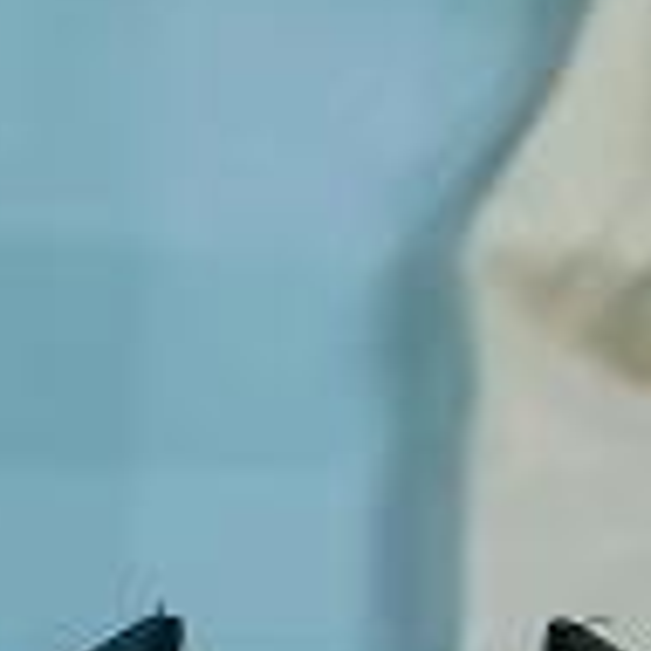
**What is the depth value of the surface at 332,400? (in inches) A rough figure will do. Spell it out.**
Ten inches.

**Is the surface at 174,250 farther from the camera than the surface at 455,620?**
No.

**Can you estimate how far the surface at 222,99 is from the surface at 174,250? (in inches) A rough figure will do. Spell it out.**
One inch.

**Which of the surface at 30,37 and the surface at 613,346 is at the front, depth-wise?**
The surface at 30,37.

**Is the gap between the camera and the surface at 633,202 smaller than 7 inches?**
No.

**how far between the surface at 613,346 and the surface at 332,400
(in inches) A rough figure will do. Spell it out.**
Two inches.

